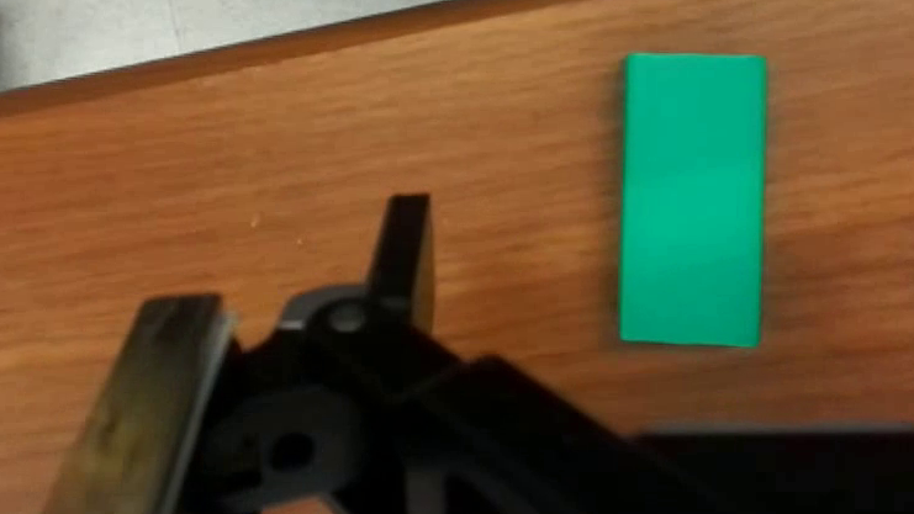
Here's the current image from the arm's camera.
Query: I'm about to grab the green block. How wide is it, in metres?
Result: 0.031 meters
